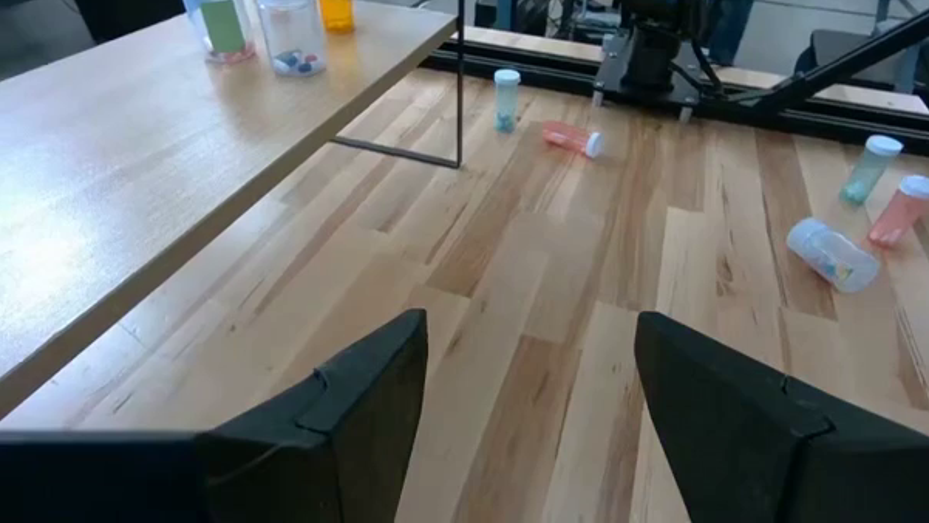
The separation between the fingertips and the pink bottle at <917, 192> measures 0.436 metres.
The separation between the fingertips and the orange bottle at <340, 3> measures 0.346 metres.
